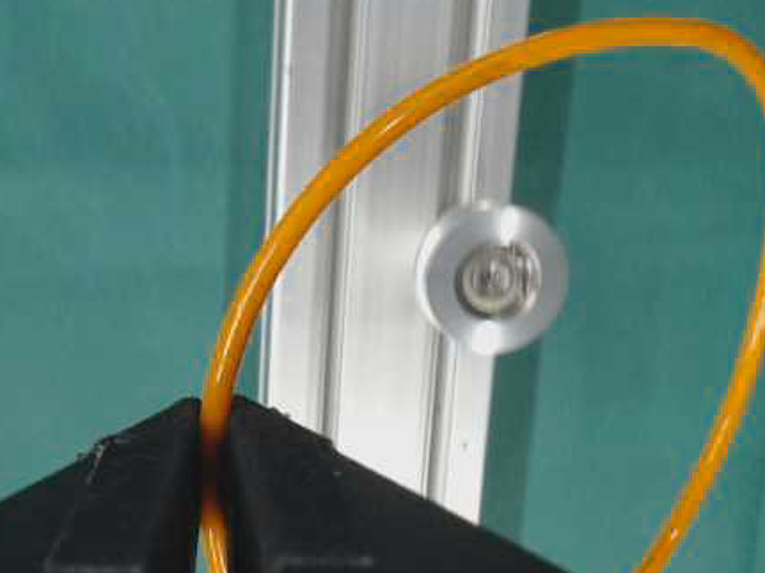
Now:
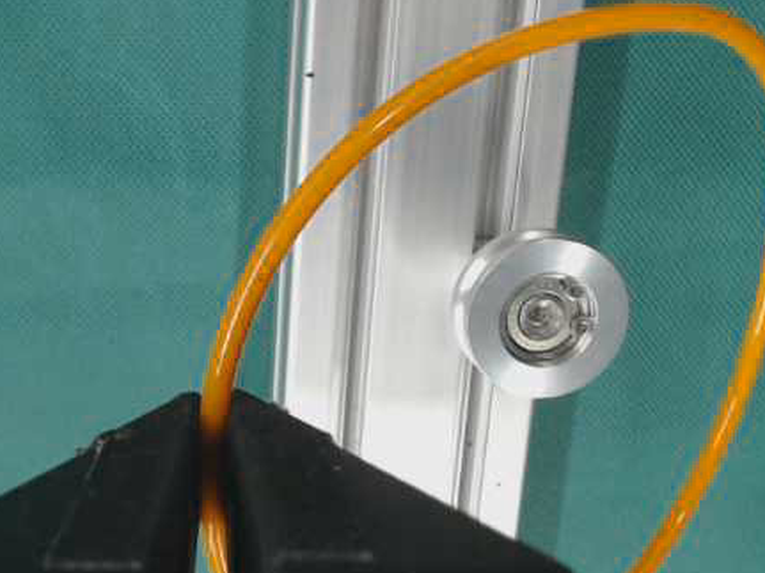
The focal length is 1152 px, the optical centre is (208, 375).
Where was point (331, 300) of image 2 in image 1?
[311, 274]
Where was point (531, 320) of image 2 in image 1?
[483, 283]
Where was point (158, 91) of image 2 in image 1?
[156, 90]
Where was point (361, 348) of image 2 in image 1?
[339, 318]
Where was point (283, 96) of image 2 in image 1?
[267, 95]
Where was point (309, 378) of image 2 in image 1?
[291, 350]
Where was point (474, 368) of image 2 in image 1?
[439, 335]
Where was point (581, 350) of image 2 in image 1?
[527, 308]
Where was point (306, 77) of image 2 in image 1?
[285, 76]
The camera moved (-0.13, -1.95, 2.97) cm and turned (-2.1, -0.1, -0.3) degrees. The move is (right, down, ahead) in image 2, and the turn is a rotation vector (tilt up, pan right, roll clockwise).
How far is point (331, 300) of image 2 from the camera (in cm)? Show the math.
Same point in image 1: (311, 274)
Lens distortion: small
With the camera's turn undone = (311, 274) rotated by (2.1, 0.1, 0.3) degrees = (314, 232)
Parallax in y = 232 - 300 = -68 px
Pixels from centre = 232 - 375 = -143 px
Depth = (focal length × move down - pixels from centre × move ahead) / parallax = (1152 × (-1.95) - (-143) × 2.97) / (-68) = (-2246.4 - (-424.71)) / (-68) = -1821.69 / (-68) = 26.8 cm
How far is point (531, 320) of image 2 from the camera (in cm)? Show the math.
Same point in image 1: (483, 283)
Lens distortion: small
With the camera's turn undone = (483, 283) rotated by (2.1, 0.1, 0.3) degrees = (487, 242)
Parallax in y = 242 - 320 = -78 px
Pixels from centre = 242 - 375 = -133 px
Depth = (focal length × move down - pixels from centre × move ahead) / parallax = (1152 × (-1.95) - (-133) × 2.97) / (-78) = (-2246.4 - (-395.01)) / (-78) = -1851.39 / (-78) = 23.7 cm
